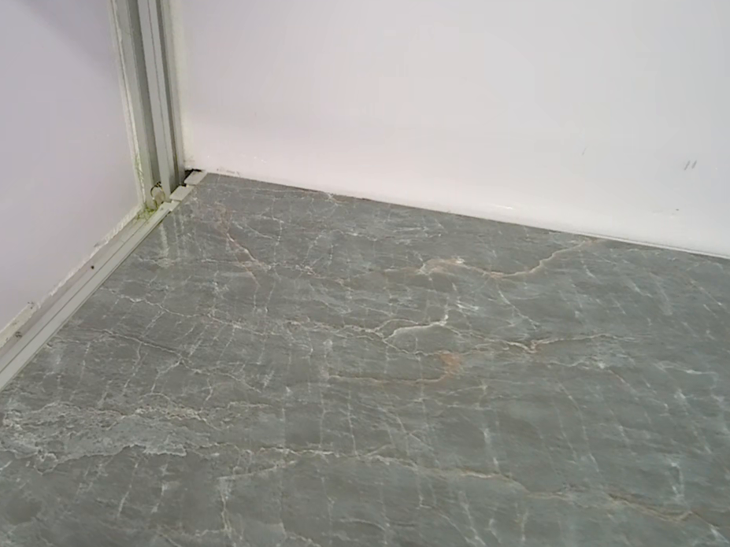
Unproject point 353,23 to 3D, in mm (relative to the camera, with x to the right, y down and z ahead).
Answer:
(-14, -167, 415)

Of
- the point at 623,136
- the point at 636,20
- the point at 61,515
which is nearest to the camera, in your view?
the point at 61,515

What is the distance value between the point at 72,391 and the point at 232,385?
8.6 centimetres

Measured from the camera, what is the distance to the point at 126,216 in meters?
0.437

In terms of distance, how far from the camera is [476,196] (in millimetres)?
446

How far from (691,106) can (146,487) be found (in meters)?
0.400

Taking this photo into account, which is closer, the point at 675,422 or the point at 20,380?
the point at 20,380

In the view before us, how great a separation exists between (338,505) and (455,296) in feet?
0.540

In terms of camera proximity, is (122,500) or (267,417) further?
(267,417)

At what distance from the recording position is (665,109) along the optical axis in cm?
41.4

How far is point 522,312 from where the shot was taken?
347 millimetres

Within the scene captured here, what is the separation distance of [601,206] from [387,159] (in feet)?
0.508

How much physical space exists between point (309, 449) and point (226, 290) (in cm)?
12.9

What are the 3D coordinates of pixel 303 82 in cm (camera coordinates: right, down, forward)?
(-5.3, -13.9, 43.8)

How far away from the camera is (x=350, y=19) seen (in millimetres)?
414

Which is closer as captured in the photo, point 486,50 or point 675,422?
point 675,422

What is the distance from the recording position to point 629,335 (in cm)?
34.1

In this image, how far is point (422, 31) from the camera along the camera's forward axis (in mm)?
412

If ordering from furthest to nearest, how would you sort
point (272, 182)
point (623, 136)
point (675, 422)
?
point (272, 182) > point (623, 136) > point (675, 422)

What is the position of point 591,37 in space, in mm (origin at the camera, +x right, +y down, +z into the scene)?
(135, -137, 401)

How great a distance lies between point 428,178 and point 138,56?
249mm

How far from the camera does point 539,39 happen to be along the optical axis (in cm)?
40.5

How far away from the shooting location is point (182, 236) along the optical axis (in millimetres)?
378
